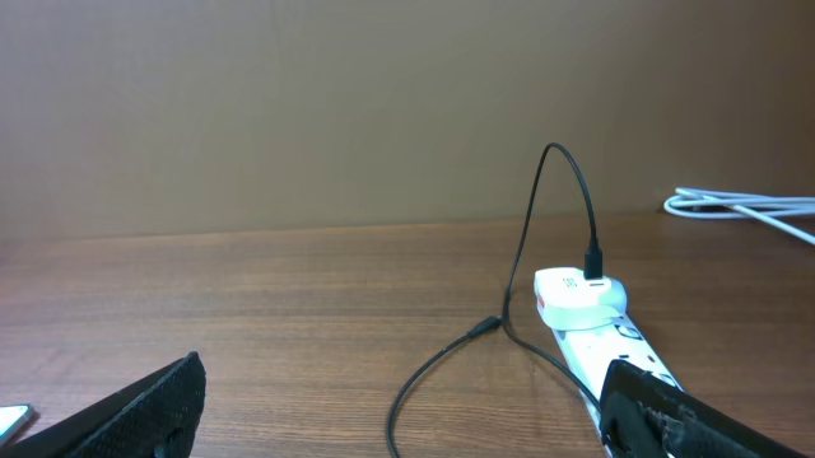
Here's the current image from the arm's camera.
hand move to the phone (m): left by 0.32, down by 0.21, forward by 0.17
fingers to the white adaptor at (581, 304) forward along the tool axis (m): 0.21
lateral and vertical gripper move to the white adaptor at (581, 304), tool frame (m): right by 0.14, down by 0.12
